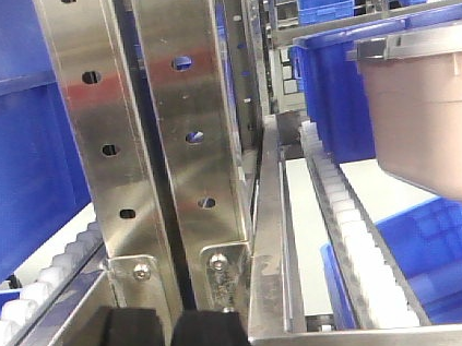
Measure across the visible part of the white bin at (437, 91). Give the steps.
Physical size ~ 14.8 cm
Edges: (437, 25), (437, 194)
Apparent size = 194 - 25 = 169 px
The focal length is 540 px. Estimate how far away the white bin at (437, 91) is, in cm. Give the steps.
Depth = focal length * physical size / apparent size = 540 * 14.8 / 169 = 47.3 cm
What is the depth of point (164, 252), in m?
0.406
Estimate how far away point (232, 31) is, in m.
0.663
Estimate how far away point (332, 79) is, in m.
0.696
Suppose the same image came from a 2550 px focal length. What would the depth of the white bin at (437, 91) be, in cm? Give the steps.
Depth = focal length * physical size / apparent size = 2550 * 14.8 / 169 = 223.3 cm
